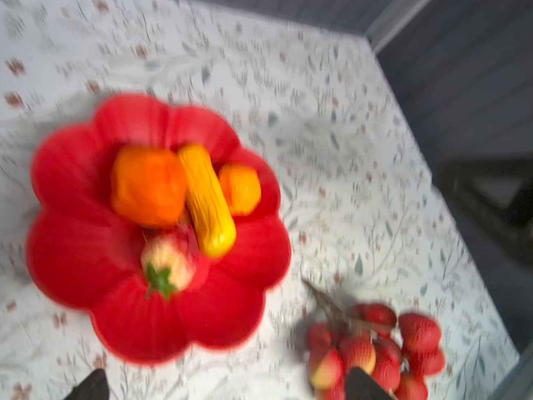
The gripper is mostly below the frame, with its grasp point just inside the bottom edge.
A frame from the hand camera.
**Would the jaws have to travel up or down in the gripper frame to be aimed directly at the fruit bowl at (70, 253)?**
down

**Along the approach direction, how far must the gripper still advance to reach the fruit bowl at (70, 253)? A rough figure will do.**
14 cm

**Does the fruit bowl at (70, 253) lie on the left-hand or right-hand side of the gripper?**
left

